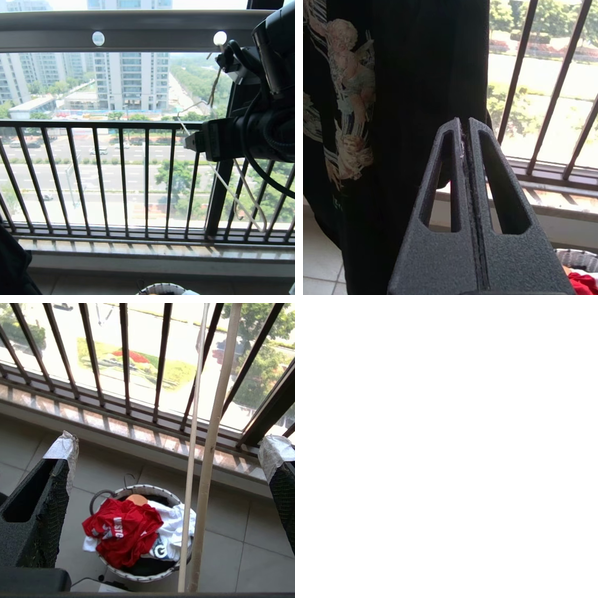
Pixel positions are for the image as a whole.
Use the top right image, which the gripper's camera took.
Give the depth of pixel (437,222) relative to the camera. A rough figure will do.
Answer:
around 128 cm
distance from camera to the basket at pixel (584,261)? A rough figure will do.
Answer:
around 99 cm
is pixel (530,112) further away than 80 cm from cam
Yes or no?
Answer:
yes
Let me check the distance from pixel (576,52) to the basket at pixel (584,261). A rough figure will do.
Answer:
around 58 cm
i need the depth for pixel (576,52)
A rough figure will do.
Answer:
around 94 cm
